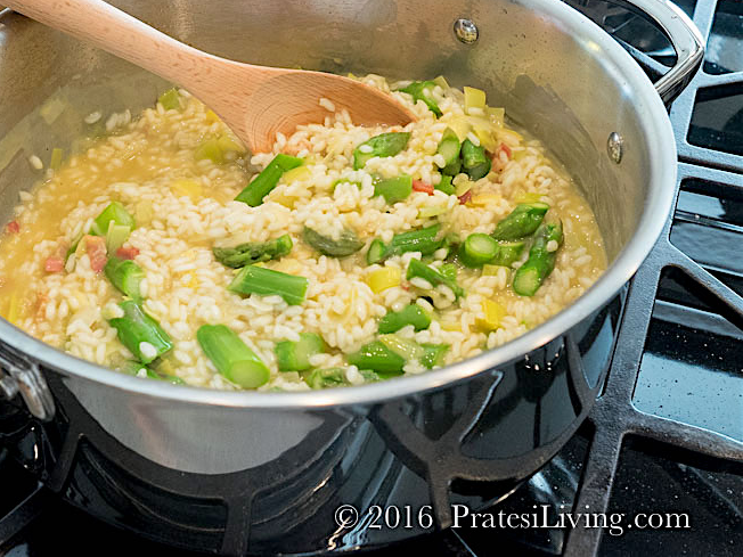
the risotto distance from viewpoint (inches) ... 25
